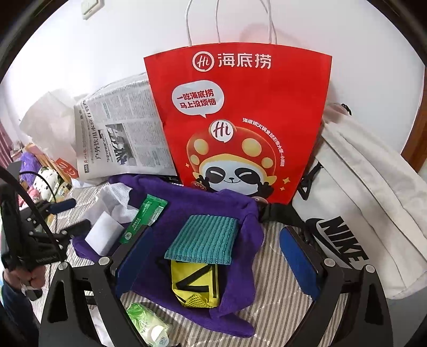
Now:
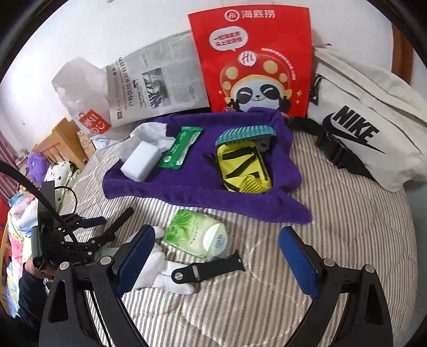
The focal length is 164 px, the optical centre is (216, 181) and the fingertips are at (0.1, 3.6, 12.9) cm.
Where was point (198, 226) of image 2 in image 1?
[147, 322]
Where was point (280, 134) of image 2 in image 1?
[247, 239]
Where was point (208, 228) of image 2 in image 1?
[156, 325]
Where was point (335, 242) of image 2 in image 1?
out of view
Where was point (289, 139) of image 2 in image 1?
[257, 243]
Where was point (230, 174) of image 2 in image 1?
[180, 282]
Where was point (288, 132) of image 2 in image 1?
[257, 233]
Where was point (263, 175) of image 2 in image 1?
[212, 291]
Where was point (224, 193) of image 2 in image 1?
[173, 299]
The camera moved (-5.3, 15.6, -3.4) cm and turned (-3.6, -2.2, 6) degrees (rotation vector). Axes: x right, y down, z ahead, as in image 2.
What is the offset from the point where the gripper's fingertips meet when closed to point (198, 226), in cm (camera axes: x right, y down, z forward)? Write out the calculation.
In image 1: (147, 322)
Lens distortion: too large to triangulate
Depth by eye ≈ 21.6 cm
Right of the camera ≈ -2.5 cm
Down from the camera ≈ 6.1 cm
From the fingertips = (right, down, depth) - fingertips = (-2.5, 6.1, 21.6) - (0.1, 3.6, 12.9) = (-2.6, 2.5, 8.7) cm
Would closing now pinch that exact spot? no
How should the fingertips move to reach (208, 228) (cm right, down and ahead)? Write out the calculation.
In image 1: (156, 325)
Lens distortion: too large to triangulate
Depth by eye ≈ 21.1 cm
Right of the camera ≈ -1.1 cm
Down from the camera ≈ 6.3 cm
From the fingertips = (right, down, depth) - fingertips = (-1.1, 6.3, 21.1) - (0.1, 3.6, 12.9) = (-1.2, 2.7, 8.2) cm
Would closing now pinch that exact spot? no
